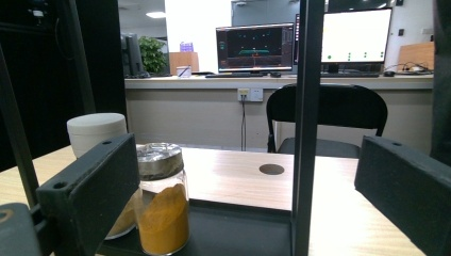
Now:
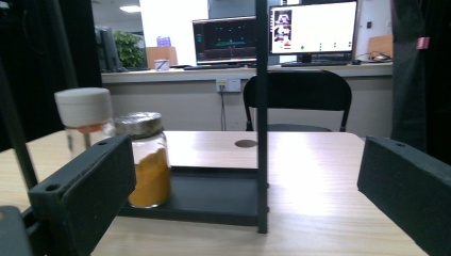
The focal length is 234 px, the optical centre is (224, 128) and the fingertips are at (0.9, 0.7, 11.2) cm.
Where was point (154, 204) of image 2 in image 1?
[169, 252]
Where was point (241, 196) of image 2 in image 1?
[271, 248]
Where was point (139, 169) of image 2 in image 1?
[155, 206]
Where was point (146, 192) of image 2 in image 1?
[160, 239]
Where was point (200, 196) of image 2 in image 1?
[219, 242]
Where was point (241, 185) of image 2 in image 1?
[271, 230]
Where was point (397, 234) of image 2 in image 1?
out of view
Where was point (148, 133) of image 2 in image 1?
[166, 174]
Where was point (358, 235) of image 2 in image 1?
out of view
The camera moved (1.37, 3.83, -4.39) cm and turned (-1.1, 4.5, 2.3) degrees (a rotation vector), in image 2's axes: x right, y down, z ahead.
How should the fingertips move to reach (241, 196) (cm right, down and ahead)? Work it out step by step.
In image 1: (271, 248)
Lens distortion: small
Corrected for the turn = (271, 248) rotated by (1.1, -4.5, -2.3) degrees = (256, 239)
Shift in y = 239 - 196 = 43 px
Pixels from centre = 239 - 128 = 111 px
Depth = (focal length * move down - pixels from centre * move ahead) / shift = (234 * 3.83 - 111 * (-4.39)) / 43 = (896.22 - (-487.29)) / 43 = 1383.51 / 43 = 32.2 cm
Right of the camera ~ 2.5 cm
Down from the camera ~ 9.4 cm
From the fingertips = (right, down, depth) - fingertips = (2.5, 9.4, 32.2) - (0.9, 0.7, 11.2) = (1.6, 8.7, 21.0) cm
If I closed now, would that point be between the fingertips? no
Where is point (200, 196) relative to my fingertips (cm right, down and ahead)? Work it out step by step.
In image 1: (219, 242)
Lens distortion: small
Corrected for the turn = (219, 242) rotated by (1.1, -4.5, -2.3) degrees = (205, 237)
Shift in y = 237 - 196 = 41 px
Pixels from centre = 237 - 128 = 109 px
Depth = (focal length * move down - pixels from centre * move ahead) / shift = (234 * 3.83 - 109 * (-4.39)) / 41 = (896.22 - (-478.51)) / 41 = 1374.73 / 41 = 33.5 cm
Right of the camera = (x - centre x) * depth / focal length = (200 - 224) * 33.5 / 234 = -3.4 cm
Down from the camera = (y - centre y) * depth / focal length = (196 - 128) * 33.5 / 234 = 9.7 cm
From the fingertips = (right, down, depth) - fingertips = (-3.4, 9.7, 33.5) - (0.9, 0.7, 11.2) = (-4.3, 9.0, 22.3) cm
If I closed now, would that point be between the fingertips? no
